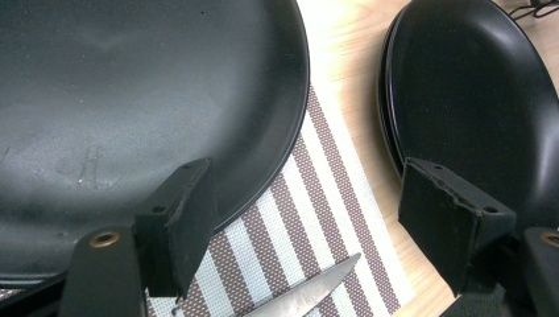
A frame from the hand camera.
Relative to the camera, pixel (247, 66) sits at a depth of 16.6cm.
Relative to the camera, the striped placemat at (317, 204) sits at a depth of 18.4cm.
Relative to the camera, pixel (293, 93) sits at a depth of 16.1cm.
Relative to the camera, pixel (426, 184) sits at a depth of 8.6cm.
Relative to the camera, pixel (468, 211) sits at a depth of 6.9cm.
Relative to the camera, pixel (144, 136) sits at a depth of 14.1cm.
